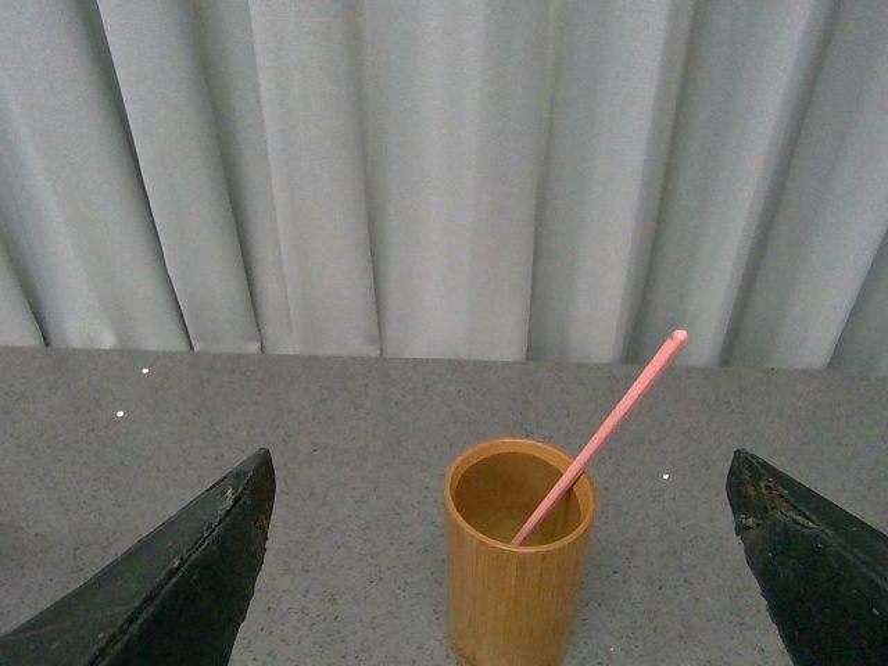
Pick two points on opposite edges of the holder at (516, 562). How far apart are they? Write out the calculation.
True size ≈ 7.4 cm
Opposite edges: (447, 552), (587, 552)
Size in pixels = 587 − 447 = 140 px
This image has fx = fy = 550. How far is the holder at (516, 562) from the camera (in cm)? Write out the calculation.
Distance = focal length × true size ÷ size in pixels = 550 × 7.4 ÷ 140 = 29.1 cm
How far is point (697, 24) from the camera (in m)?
0.50
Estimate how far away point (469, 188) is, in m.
0.54
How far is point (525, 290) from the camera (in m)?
0.61
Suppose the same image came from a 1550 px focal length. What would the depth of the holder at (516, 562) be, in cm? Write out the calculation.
Distance = focal length × true size ÷ size in pixels = 1550 × 7.4 ÷ 140 = 81.9 cm
